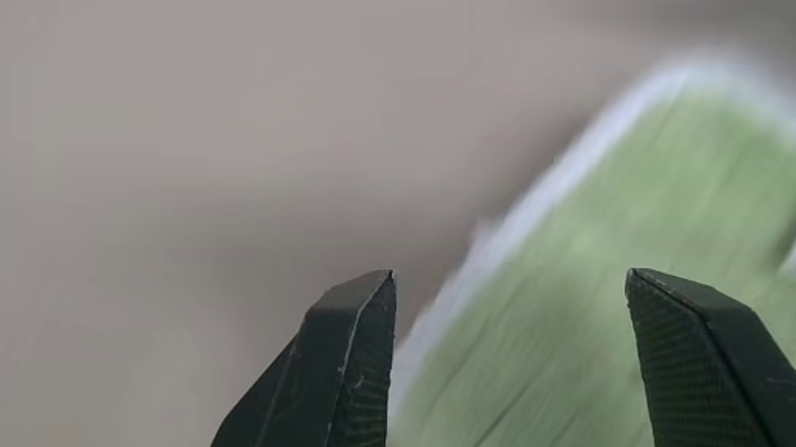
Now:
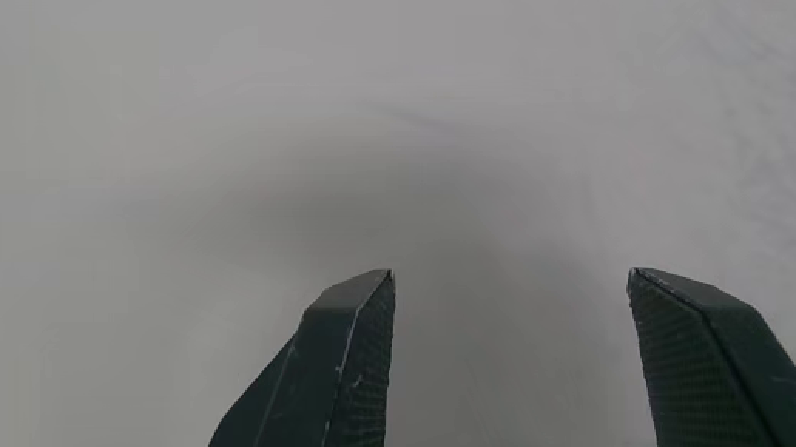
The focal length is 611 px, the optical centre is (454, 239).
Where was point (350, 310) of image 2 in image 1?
on the gripper
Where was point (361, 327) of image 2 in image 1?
on the gripper
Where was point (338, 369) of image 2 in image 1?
on the gripper
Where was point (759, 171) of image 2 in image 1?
hidden
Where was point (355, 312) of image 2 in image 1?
on the gripper
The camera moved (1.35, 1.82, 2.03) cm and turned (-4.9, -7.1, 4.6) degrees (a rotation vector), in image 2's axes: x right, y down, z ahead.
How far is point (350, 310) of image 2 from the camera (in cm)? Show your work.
Match in image 1: it moves with the camera, so can't triangulate
Estimated depth: about 7.8 cm
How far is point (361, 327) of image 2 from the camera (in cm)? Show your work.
Match in image 1: it moves with the camera, so can't triangulate
Estimated depth: about 7.8 cm
